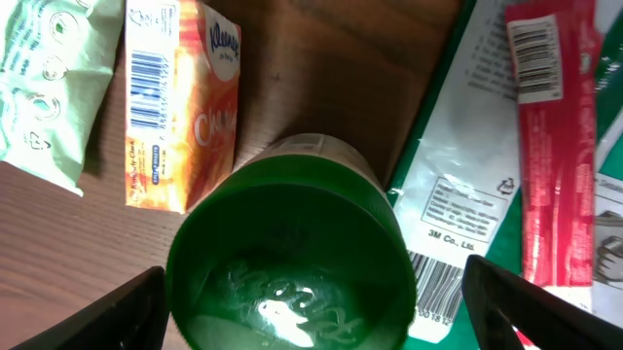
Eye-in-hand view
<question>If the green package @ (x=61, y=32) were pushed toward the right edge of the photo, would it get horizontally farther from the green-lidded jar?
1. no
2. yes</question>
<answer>1. no</answer>
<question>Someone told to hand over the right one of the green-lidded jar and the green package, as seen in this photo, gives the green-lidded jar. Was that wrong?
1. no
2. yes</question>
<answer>1. no</answer>
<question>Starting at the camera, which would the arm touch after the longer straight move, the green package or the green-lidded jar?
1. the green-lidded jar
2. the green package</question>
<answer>2. the green package</answer>
